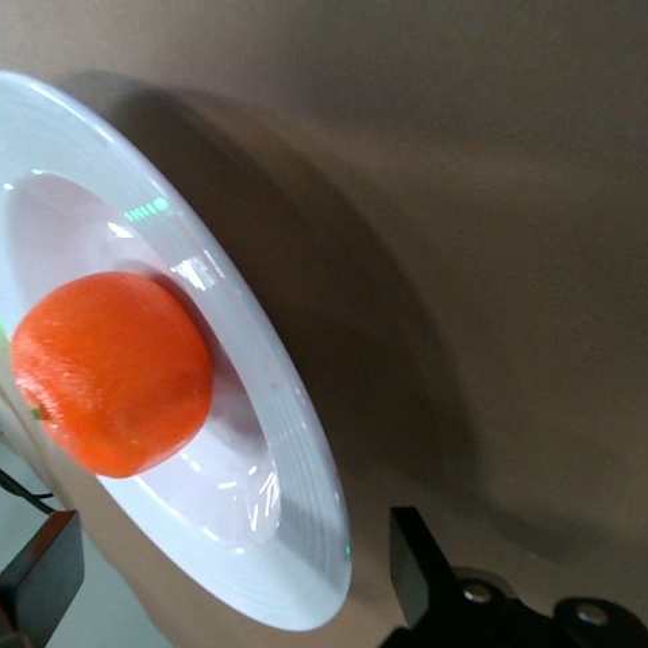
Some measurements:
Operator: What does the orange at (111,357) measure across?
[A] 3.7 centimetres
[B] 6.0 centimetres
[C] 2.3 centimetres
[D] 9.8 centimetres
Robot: [B] 6.0 centimetres
